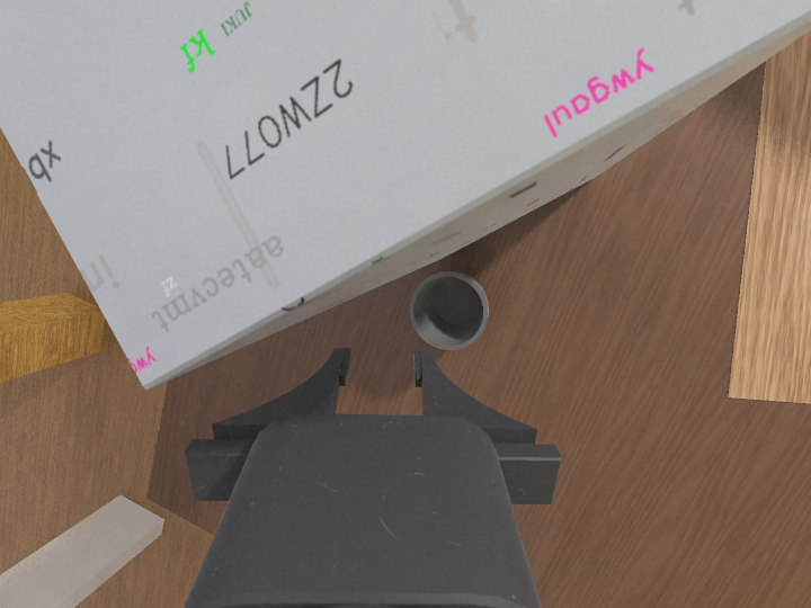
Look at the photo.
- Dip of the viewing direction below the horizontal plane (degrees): 70 degrees
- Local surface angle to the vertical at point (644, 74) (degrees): 90 degrees
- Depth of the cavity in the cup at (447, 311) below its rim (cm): 3.2 cm
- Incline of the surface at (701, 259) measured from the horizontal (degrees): 0 degrees
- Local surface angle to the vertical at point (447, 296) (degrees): 90 degrees
